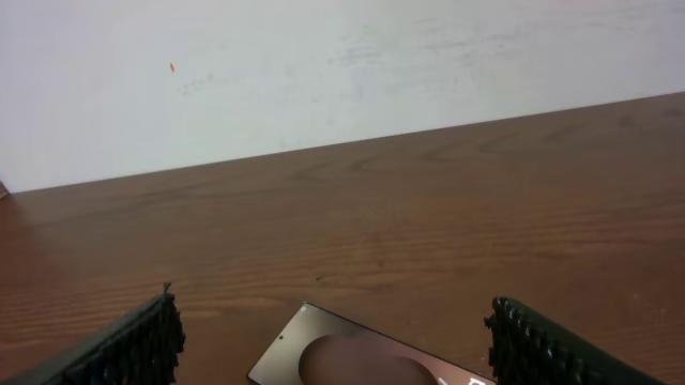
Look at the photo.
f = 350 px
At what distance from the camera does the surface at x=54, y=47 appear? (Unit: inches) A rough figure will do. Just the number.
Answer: 20
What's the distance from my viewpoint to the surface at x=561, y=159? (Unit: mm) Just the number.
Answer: 479
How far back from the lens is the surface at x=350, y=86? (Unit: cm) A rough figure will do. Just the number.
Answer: 58
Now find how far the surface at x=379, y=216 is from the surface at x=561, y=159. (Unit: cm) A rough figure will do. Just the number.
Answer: 28
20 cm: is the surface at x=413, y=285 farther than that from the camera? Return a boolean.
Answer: true
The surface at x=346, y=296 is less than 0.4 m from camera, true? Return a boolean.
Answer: true
